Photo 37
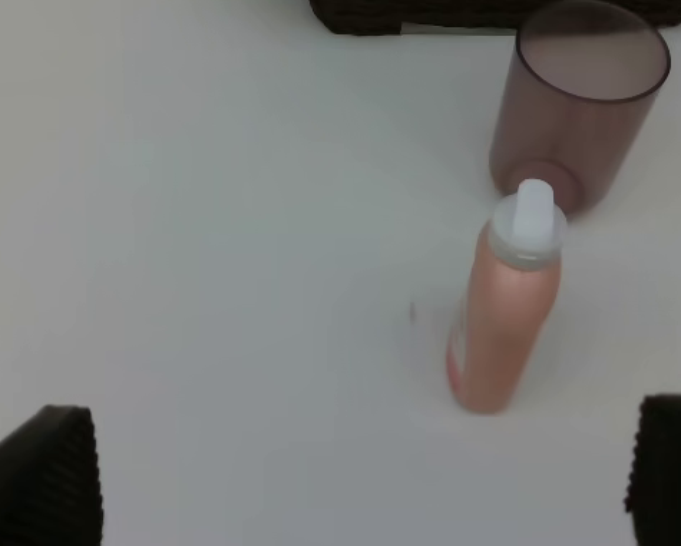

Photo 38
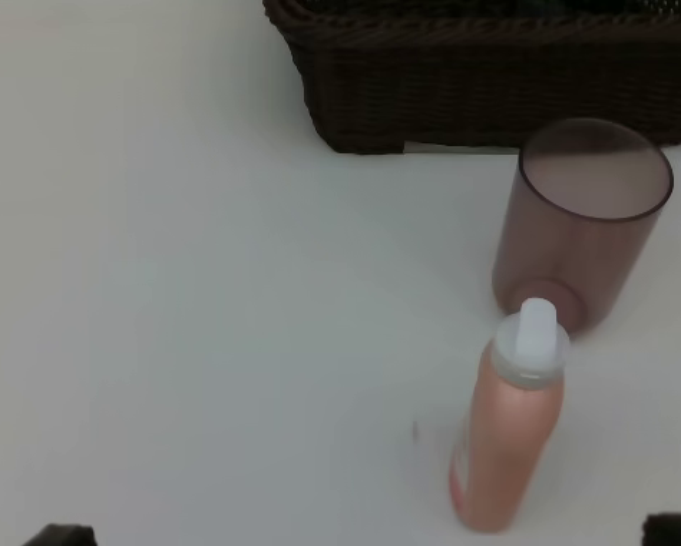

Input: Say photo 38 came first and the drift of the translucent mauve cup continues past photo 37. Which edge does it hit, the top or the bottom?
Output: The top
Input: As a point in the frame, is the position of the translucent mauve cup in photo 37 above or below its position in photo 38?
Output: Above
